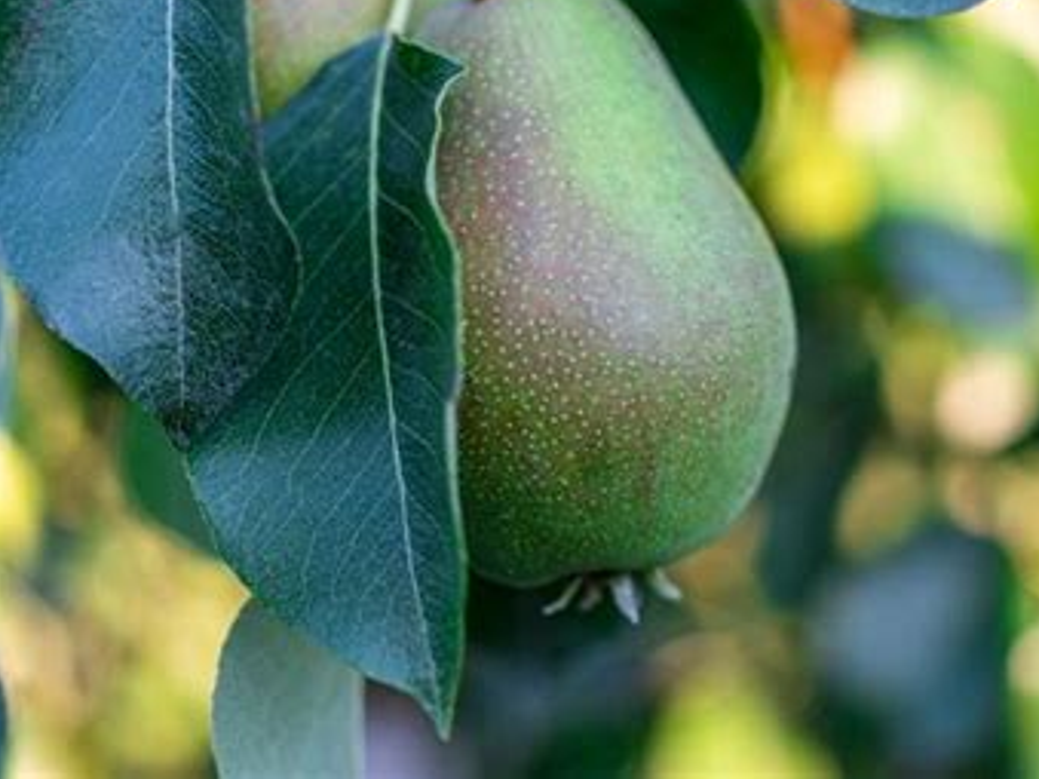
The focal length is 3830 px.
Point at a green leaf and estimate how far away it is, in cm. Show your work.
Pixel: (353, 387)
Edge pixels: (353, 663), (366, 44)
Span in the image = sqrt((366 - 353)^2 + (663 - 44)^2) = 619 px
Actual span: about 8.1 cm
Distance = focal length * actual span / span in the image = 3830 * 8.1 / 619 = 50.1 cm
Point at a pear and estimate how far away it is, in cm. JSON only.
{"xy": [602, 292], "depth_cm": 52.4}
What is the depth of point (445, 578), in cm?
48.8
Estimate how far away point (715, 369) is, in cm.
53.2
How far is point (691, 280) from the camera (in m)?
0.530
